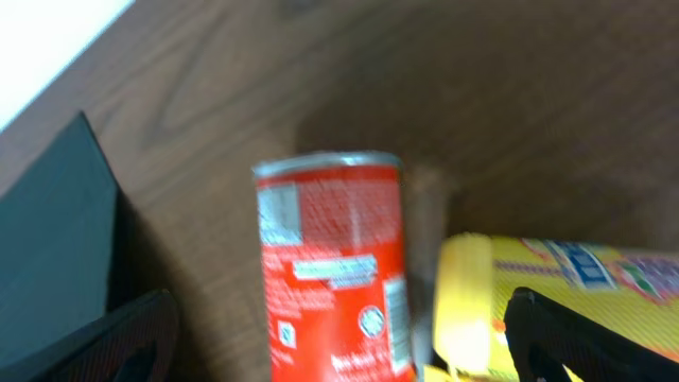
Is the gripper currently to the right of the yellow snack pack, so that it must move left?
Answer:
No.
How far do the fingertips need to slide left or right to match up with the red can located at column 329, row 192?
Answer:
3 millimeters left.
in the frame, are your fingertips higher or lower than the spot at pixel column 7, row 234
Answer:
Lower.
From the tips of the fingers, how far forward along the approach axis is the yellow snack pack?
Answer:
22 millimeters.
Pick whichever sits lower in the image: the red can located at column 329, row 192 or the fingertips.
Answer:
The fingertips.
